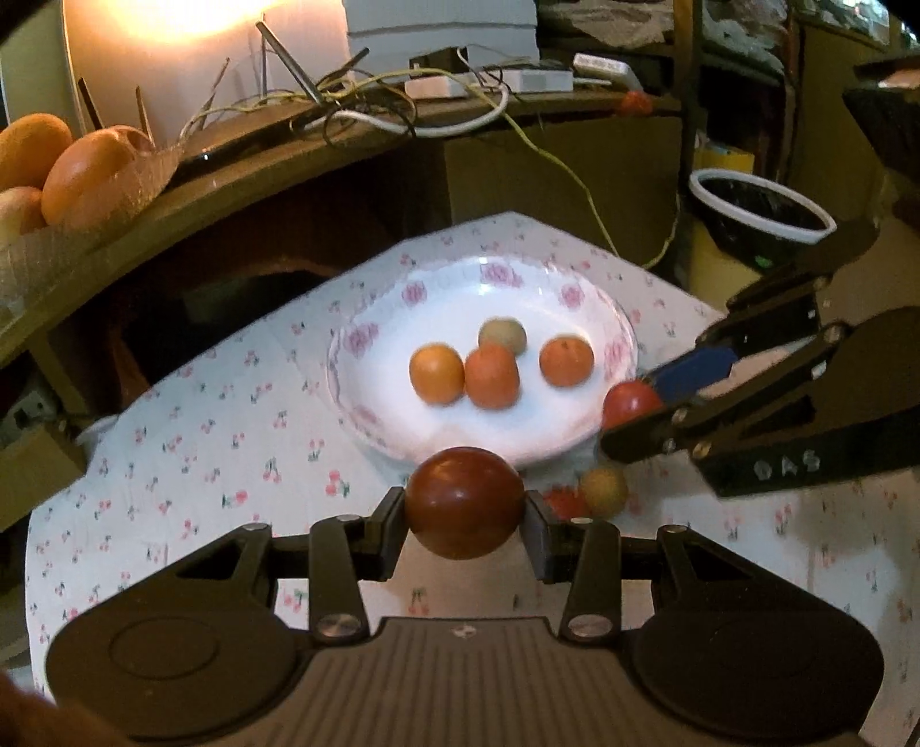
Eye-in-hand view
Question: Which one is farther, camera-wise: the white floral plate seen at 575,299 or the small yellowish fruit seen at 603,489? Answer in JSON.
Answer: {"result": "white floral plate"}

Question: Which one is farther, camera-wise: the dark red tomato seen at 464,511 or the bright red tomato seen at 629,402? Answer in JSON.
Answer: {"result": "bright red tomato"}

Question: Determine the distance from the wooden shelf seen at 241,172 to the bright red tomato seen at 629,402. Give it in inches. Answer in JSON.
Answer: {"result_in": 12.4}

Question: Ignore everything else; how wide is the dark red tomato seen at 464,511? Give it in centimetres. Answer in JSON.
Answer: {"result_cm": 3.9}

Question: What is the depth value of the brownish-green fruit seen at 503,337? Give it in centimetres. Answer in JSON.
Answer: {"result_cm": 25.4}

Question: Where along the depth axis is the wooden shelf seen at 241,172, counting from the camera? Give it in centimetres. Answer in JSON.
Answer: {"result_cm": 26.6}

